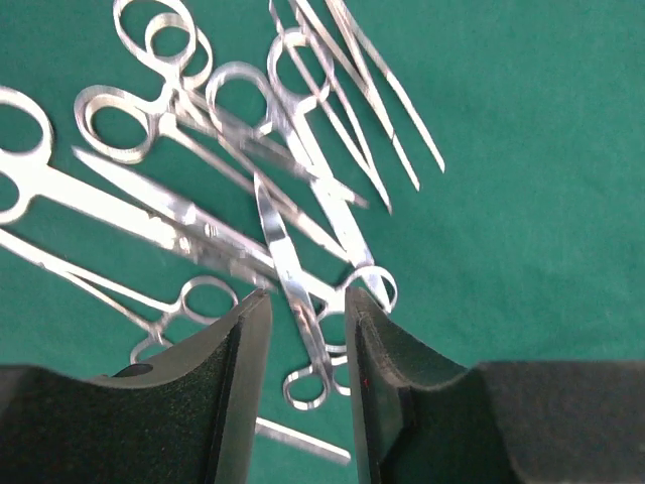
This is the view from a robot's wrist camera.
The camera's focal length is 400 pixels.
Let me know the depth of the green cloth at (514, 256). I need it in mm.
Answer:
218
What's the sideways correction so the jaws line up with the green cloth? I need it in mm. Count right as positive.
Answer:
112
